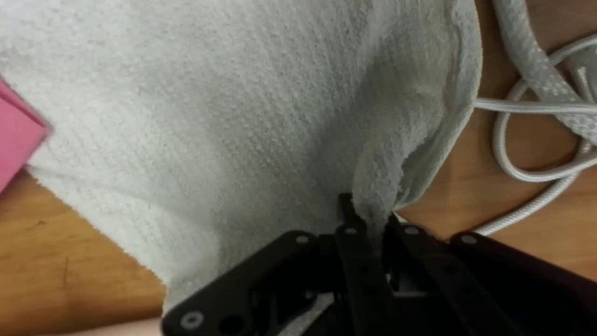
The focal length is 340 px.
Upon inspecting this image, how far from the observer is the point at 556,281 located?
0.323 ft

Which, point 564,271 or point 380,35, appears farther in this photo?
point 380,35

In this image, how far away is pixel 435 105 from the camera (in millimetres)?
161

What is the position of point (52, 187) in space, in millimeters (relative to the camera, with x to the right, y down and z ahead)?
(-129, 9, 179)

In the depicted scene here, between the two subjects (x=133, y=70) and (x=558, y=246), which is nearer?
(x=133, y=70)

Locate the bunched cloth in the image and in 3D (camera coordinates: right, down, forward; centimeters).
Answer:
(209, 116), at (-4.6, -2.7, 17.3)

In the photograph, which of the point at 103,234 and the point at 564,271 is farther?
the point at 103,234

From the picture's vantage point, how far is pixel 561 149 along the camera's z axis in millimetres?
206

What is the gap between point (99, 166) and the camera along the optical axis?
173mm

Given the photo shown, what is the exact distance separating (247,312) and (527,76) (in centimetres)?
18.8

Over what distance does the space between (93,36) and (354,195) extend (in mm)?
141

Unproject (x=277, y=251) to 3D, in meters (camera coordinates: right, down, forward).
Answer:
(-0.008, 0.027, 0.113)

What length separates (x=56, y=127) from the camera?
167 millimetres

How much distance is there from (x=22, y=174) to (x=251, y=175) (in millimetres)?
122

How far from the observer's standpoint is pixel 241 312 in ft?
0.289

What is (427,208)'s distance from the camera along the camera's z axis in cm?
20.8

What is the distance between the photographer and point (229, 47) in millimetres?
166

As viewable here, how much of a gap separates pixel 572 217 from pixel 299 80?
0.194 meters
